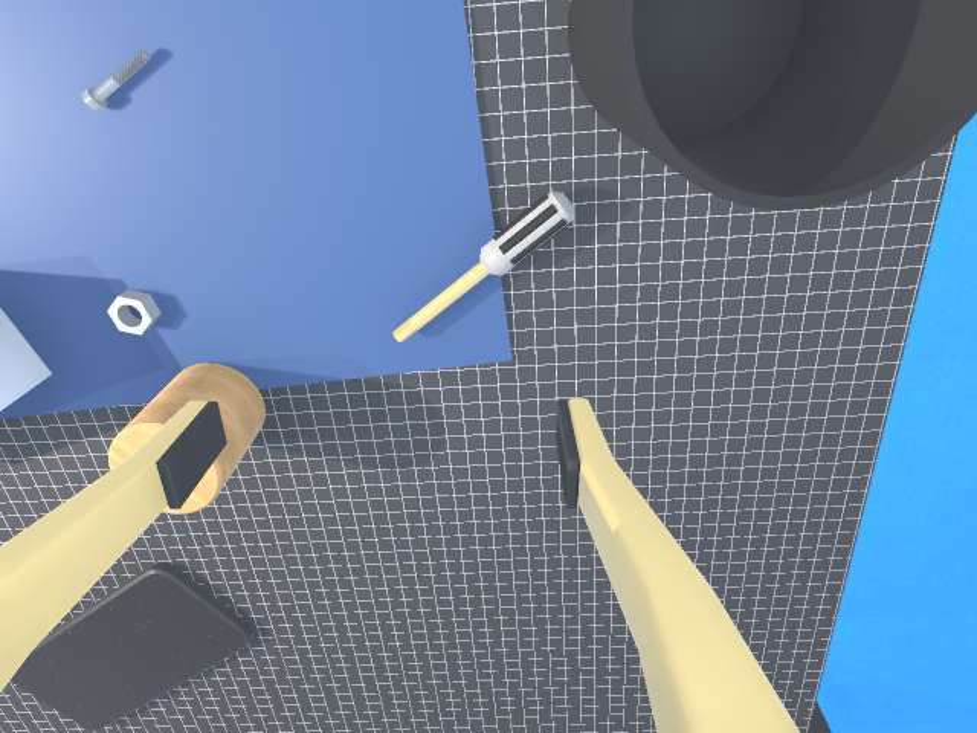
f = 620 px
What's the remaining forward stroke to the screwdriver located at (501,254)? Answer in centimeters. 11.4 centimeters
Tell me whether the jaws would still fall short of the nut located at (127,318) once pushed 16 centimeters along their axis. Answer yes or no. No
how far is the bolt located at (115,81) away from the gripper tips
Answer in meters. 0.180 meters
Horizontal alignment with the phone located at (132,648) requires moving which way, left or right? Left
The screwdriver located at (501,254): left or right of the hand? Right
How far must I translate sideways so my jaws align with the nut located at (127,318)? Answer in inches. Left 5.3 inches
